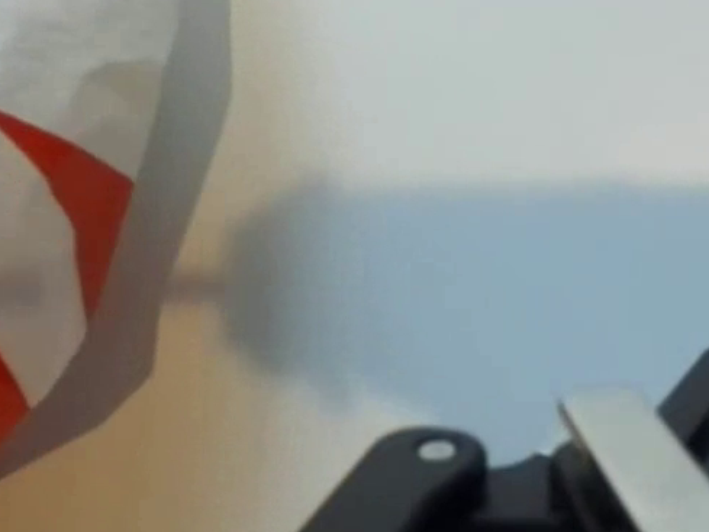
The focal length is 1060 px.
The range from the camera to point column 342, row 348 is 23 centimeters.
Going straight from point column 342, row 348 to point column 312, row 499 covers 3 centimeters.
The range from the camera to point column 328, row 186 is 23 centimeters.
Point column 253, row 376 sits 24 centimeters from the camera.
